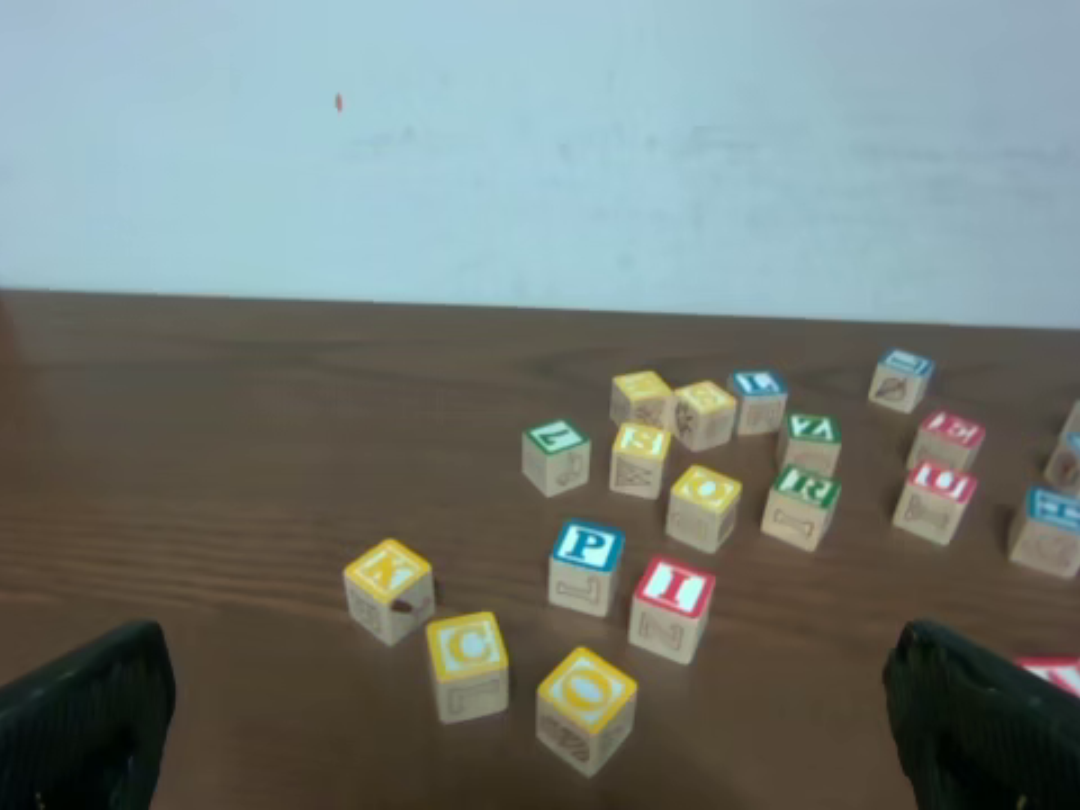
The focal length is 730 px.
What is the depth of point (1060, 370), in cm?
55.3
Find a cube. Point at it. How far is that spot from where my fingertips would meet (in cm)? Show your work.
Where the fingertips would meet: pixel (515, 664), depth ≈ 9.5 cm
Cube: pixel (586, 694), depth ≈ 28.4 cm
Forward = object depth - fingertip depth = 28.4 - 9.5 = 18.9 cm
Right of the fingertips ≈ 2.5 cm
Down from the fingertips ≈ 7.8 cm
Straight-line distance = sqrt(forward^2 + right^2 + down^2) = sqrt(18.9^2 + 2.5^2 + 7.8^2) = 20.6 cm
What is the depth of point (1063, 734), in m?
0.063
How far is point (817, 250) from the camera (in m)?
0.593
